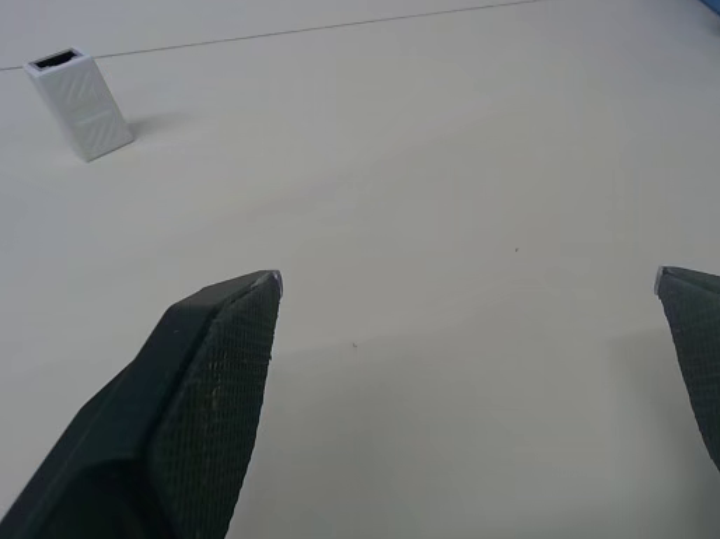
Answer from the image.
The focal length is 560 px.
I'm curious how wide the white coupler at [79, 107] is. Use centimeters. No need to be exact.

2 centimeters

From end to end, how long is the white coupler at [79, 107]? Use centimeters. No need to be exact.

4 centimeters

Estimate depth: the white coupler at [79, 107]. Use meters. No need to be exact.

0.20 meters

